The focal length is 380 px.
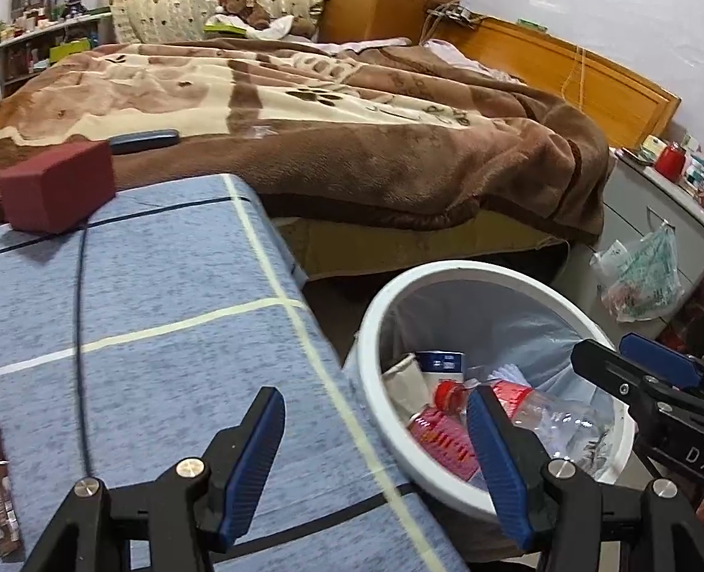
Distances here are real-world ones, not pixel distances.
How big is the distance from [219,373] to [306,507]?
9.8 cm

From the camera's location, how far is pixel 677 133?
0.860 m

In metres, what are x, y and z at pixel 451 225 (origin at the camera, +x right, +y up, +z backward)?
(0.188, 0.116, -0.691)

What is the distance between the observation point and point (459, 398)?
0.993 feet

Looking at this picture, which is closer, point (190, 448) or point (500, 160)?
point (190, 448)

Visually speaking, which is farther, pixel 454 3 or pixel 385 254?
pixel 454 3

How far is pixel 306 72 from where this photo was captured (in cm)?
105.5

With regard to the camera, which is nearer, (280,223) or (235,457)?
(235,457)

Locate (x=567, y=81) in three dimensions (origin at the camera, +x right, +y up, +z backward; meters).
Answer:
(0.837, 0.823, -1.154)

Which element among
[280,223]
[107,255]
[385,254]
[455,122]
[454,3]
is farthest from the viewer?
[454,3]

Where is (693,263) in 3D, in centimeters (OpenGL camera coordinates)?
(82.6, 6.2, -63.6)

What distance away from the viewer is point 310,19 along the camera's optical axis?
2.088m

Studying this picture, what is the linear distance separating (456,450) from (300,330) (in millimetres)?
136

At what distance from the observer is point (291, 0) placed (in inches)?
77.28

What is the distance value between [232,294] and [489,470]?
0.224 m

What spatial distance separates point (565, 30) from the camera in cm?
117.8

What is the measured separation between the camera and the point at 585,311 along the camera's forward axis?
96.2cm

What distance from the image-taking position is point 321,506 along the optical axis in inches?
6.75

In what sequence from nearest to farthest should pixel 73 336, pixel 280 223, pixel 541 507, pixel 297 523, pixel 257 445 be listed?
1. pixel 541 507
2. pixel 257 445
3. pixel 297 523
4. pixel 73 336
5. pixel 280 223

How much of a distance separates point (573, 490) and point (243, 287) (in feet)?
0.832

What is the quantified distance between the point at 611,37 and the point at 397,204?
1334 millimetres

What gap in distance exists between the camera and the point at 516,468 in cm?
7.4

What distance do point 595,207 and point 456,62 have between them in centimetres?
100.1
